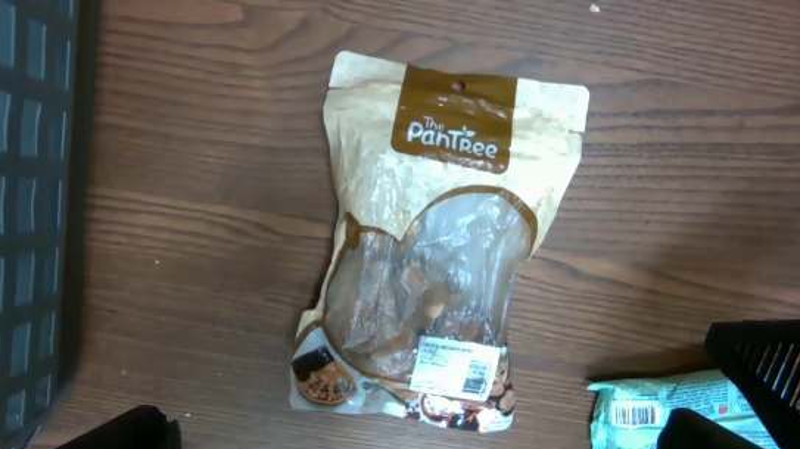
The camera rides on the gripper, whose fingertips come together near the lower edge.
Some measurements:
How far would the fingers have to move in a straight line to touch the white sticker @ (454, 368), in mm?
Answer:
198 millimetres.
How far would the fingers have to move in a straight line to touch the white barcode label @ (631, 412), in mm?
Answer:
267 millimetres.
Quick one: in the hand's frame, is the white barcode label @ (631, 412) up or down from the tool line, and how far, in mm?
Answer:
Down by 149 millimetres.
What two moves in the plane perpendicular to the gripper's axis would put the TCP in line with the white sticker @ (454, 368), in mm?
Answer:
Right by 30 millimetres and down by 110 millimetres.
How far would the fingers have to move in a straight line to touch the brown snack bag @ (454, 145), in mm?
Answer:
213 millimetres.
